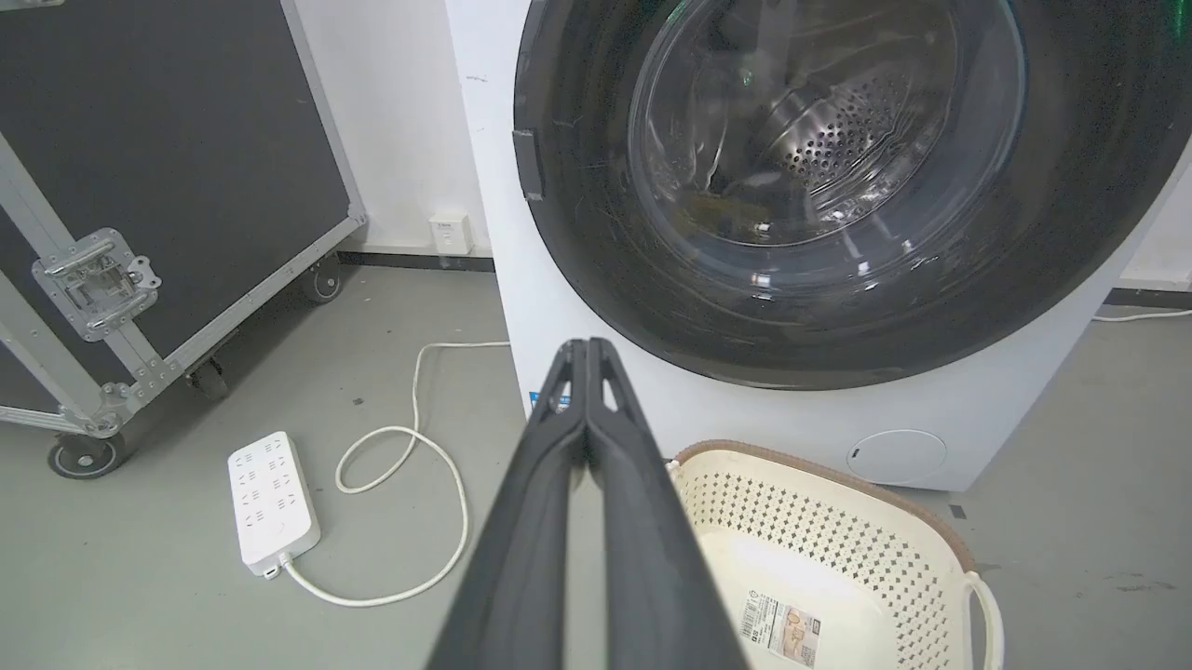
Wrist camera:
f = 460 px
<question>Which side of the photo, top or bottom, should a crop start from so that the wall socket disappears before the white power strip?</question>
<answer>top</answer>
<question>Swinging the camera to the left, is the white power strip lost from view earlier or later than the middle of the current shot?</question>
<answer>later</answer>
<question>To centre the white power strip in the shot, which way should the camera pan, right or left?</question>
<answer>left</answer>
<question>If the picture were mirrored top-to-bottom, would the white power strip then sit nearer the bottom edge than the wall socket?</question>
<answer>no</answer>
